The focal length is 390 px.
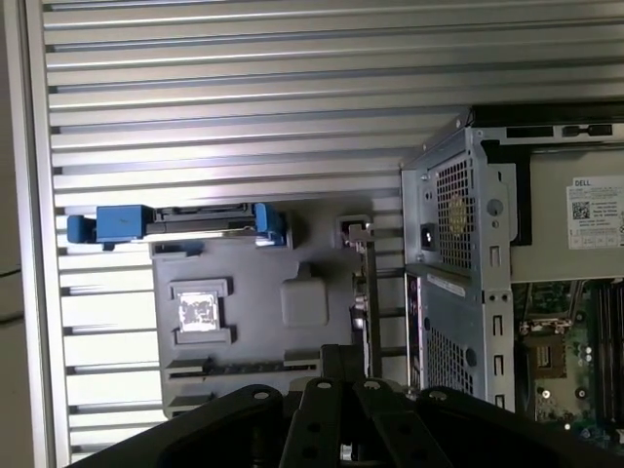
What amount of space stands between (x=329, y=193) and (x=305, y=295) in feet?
0.540

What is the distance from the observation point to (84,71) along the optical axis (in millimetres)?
376

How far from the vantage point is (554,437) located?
86mm

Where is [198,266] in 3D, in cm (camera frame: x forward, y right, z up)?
(37.1, -11.0, -2.7)

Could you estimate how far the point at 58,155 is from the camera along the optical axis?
1.235 feet

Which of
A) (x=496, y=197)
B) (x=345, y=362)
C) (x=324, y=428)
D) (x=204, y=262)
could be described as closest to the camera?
(x=324, y=428)

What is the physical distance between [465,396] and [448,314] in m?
0.161

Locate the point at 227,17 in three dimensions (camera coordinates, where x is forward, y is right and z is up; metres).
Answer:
(0.376, -0.083, 0.218)

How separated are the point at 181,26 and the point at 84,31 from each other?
3.79 inches

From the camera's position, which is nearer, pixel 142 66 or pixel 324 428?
pixel 324 428

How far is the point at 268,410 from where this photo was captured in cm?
10.2

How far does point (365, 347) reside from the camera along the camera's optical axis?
0.302m

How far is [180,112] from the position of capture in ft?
1.237

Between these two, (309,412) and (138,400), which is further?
(138,400)

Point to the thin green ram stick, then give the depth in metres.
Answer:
(243, 368), 0.367 metres

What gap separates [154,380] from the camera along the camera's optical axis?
37.9cm

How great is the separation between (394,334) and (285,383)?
0.117 m

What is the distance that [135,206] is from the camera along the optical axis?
0.220m
